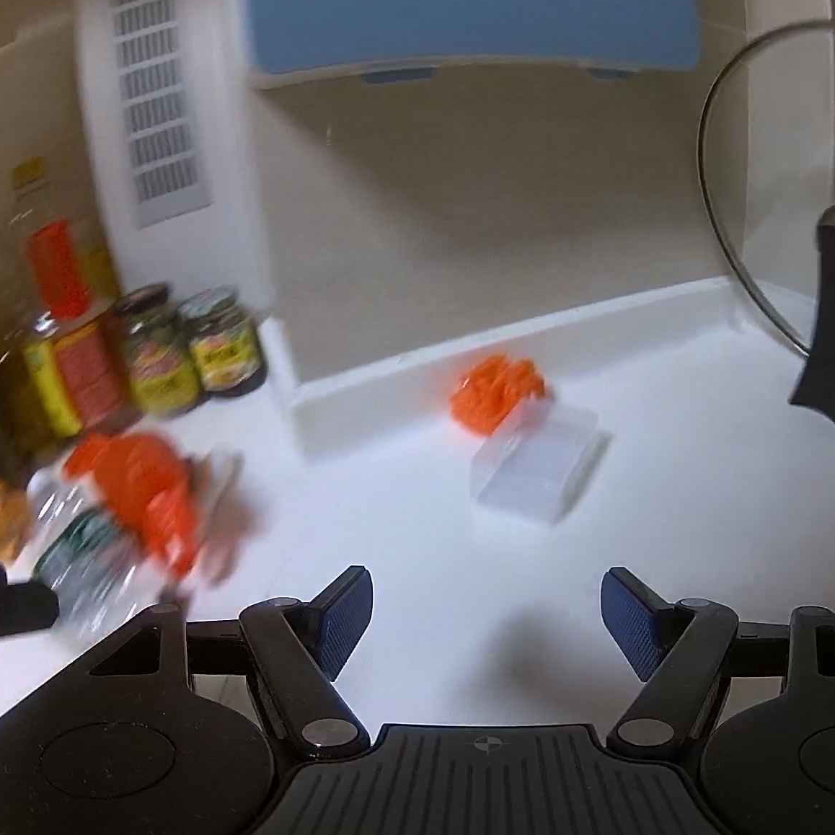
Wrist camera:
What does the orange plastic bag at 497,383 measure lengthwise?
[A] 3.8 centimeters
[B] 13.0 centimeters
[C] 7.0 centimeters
[C]
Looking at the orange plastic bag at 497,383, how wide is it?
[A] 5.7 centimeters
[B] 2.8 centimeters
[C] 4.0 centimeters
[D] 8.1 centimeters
[C]
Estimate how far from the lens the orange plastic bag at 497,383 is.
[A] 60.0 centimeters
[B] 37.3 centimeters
[B]
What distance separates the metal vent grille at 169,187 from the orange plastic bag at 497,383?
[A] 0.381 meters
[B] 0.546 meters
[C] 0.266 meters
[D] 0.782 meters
[A]
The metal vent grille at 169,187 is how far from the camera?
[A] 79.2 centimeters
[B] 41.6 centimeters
[B]
